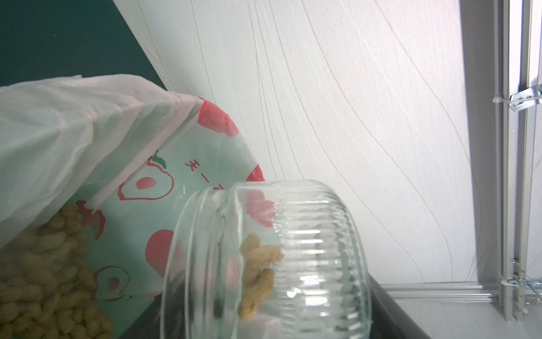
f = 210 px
the pale pink translucent bag at (45, 149) distance from lens - 81 millimeters.
the surface at (135, 275) distance from lens - 238 millimeters.
camera range to the peanuts at (38, 290) - 188 millimeters.
